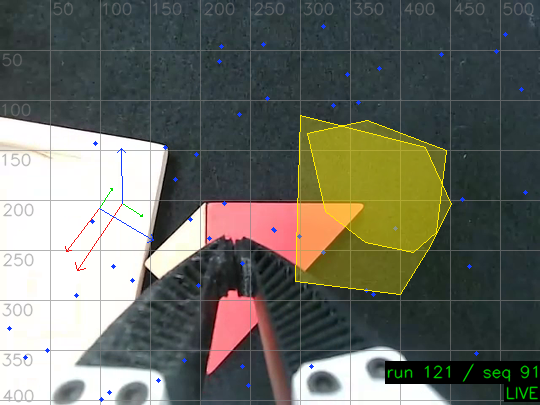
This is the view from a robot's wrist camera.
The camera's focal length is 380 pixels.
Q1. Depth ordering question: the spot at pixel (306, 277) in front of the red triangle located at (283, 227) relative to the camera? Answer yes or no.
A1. Yes.

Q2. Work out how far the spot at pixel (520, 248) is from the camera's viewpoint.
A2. 18.0 cm.

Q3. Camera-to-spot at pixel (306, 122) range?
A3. 17.6 cm.

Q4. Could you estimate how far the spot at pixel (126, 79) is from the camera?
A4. 17.0 cm.

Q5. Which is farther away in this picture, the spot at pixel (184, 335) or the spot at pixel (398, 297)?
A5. The spot at pixel (398, 297).

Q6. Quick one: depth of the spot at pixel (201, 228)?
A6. 16.3 cm.

